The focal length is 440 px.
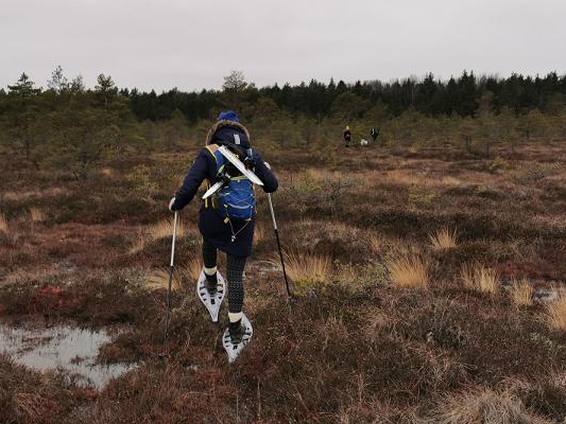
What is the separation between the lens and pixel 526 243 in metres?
8.90

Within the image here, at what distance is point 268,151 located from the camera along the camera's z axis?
1212 inches

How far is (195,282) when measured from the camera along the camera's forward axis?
6450 millimetres

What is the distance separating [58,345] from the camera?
16.0 feet

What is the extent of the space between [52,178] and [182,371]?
56.2 ft

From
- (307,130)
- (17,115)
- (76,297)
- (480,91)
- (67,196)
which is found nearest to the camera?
(76,297)

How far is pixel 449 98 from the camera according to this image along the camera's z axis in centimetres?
6893

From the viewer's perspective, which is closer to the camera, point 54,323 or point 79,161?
point 54,323

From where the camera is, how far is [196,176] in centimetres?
425

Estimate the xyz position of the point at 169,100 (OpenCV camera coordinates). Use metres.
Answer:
(-19.05, -18.77, 73.67)

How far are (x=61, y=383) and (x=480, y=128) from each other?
35244 millimetres

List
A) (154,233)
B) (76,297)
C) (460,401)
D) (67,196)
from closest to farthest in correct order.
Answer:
(460,401) < (76,297) < (154,233) < (67,196)

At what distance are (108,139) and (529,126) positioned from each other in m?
40.3

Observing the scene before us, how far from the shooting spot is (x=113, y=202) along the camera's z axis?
1298cm

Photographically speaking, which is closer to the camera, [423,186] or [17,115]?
[423,186]

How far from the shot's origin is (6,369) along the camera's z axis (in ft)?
12.5

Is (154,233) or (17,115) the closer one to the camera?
(154,233)

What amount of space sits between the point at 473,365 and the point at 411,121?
4656 cm

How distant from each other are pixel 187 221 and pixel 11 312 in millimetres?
5928

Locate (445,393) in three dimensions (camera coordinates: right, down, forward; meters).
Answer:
(1.19, 1.34, 3.30)

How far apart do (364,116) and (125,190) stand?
39.2 m

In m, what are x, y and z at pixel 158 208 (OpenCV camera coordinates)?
(-3.60, -0.11, 12.74)

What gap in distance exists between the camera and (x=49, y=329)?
5.30m
